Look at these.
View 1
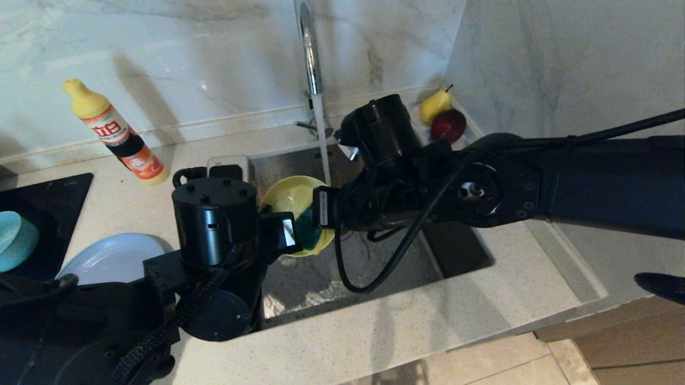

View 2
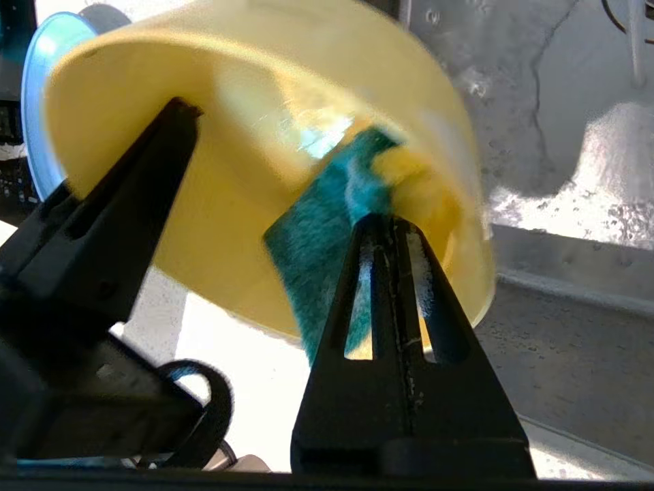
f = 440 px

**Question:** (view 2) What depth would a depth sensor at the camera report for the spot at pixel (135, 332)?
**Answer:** about 41.9 cm

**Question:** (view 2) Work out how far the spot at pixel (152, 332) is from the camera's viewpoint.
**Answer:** about 39.8 cm

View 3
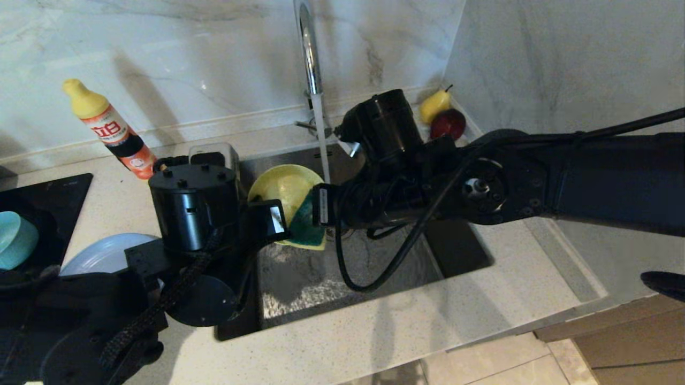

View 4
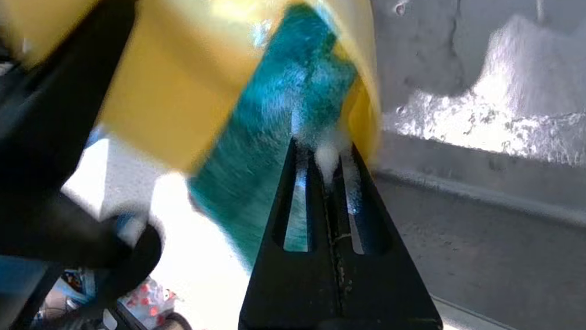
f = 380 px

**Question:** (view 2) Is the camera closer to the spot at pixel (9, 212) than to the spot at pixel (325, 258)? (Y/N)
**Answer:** N

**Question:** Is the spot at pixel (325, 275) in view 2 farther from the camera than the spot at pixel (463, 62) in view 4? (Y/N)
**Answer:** N

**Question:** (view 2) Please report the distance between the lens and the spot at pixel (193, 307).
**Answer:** about 35.5 cm

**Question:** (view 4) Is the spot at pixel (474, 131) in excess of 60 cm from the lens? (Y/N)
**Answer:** N

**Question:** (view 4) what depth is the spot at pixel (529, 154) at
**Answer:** about 34.6 cm

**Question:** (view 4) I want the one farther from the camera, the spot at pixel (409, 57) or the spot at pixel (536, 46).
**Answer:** the spot at pixel (409, 57)

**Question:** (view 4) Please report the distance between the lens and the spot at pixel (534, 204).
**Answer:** about 35.0 cm

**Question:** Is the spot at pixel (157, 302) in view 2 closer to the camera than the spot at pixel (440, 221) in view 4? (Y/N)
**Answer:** N

